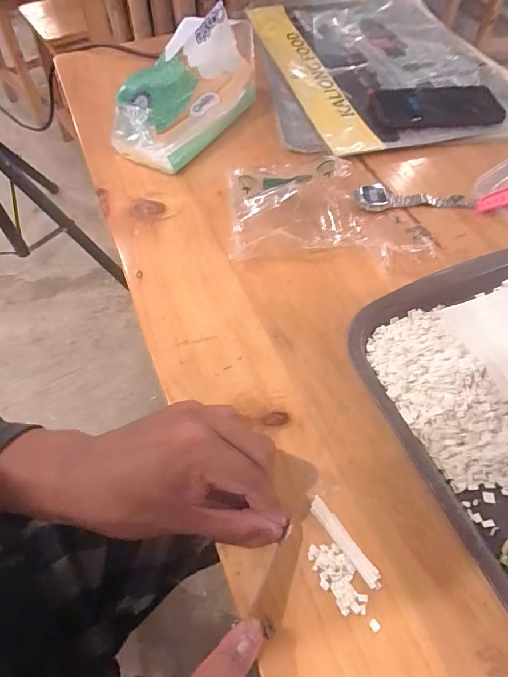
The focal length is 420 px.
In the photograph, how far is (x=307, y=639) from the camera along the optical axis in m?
0.249

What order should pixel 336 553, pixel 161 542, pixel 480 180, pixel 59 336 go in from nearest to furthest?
pixel 336 553 < pixel 161 542 < pixel 480 180 < pixel 59 336

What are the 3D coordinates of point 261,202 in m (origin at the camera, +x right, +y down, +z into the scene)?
(0.008, -0.129, 0.403)

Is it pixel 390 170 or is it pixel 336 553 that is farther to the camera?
pixel 390 170

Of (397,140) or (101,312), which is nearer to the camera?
(397,140)

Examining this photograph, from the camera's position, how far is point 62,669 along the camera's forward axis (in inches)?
13.41

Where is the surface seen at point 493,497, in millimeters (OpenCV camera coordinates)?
(163, 109, 286)

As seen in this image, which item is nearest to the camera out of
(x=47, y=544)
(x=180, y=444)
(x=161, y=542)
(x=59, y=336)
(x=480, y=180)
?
(x=180, y=444)

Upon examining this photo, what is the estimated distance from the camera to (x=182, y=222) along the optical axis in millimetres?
455

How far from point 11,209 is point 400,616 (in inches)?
55.02

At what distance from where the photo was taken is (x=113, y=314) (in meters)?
1.345

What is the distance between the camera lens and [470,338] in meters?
0.337

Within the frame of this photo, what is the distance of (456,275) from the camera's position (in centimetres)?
39.2

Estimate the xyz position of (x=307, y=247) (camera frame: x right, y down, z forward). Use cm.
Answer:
(5.3, -8.9, 41.7)

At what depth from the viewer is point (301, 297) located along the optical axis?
1.310 feet

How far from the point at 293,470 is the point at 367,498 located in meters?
0.055

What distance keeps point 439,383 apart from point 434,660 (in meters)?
0.170

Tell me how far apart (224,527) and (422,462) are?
14.1cm

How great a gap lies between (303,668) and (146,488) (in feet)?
0.450

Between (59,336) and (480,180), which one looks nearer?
(480,180)

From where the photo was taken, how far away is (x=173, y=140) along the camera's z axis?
0.497 metres

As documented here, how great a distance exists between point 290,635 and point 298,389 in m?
0.165

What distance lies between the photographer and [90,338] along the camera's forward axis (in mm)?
1286
